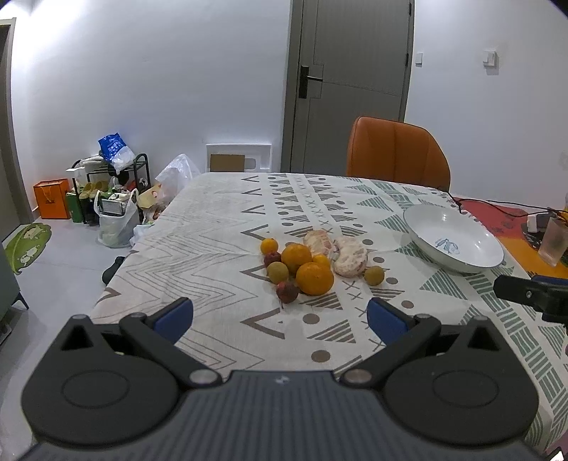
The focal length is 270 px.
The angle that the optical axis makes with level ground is 31 deg.
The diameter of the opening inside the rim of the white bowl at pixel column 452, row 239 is 19.2 cm.
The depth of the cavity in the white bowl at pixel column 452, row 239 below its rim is 3.3 cm.
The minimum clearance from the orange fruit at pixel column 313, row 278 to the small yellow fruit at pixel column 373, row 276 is 5.1 cm.
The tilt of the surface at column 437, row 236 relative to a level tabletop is 4 deg.
